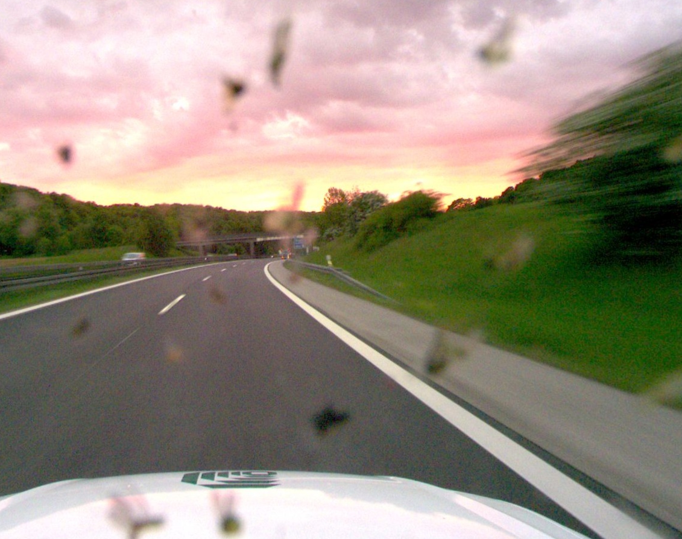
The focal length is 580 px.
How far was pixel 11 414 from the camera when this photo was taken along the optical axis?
5123mm

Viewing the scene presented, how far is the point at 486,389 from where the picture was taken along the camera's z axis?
688 centimetres

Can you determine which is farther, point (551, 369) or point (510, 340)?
point (510, 340)

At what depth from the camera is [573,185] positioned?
559 inches

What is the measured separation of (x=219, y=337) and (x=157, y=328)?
188 centimetres

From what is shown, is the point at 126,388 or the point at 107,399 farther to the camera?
the point at 126,388

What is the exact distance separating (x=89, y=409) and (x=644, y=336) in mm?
7046

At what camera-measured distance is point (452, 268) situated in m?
22.4

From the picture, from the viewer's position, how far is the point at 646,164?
580 inches

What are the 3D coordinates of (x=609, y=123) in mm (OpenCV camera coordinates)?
(5553, -3134, 14013)

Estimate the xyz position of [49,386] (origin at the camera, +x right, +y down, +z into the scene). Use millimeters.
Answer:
(-3337, 1339, 6190)

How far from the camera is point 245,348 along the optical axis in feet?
30.3

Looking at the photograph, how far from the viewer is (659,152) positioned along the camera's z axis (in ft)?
44.5

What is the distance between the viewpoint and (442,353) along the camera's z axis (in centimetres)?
906

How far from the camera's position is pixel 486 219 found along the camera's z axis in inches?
1229

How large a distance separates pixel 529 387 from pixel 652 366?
5.02ft

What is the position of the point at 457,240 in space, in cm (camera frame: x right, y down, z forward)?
(512, -137, 2927)

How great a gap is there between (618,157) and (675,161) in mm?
1179

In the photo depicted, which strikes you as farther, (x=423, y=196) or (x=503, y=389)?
(x=423, y=196)

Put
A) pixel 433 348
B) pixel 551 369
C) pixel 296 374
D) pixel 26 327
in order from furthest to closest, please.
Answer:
pixel 26 327 > pixel 433 348 > pixel 551 369 > pixel 296 374

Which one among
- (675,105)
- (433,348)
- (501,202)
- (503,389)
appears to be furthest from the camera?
(501,202)

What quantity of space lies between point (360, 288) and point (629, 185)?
913 centimetres

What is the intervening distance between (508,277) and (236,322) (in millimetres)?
7403
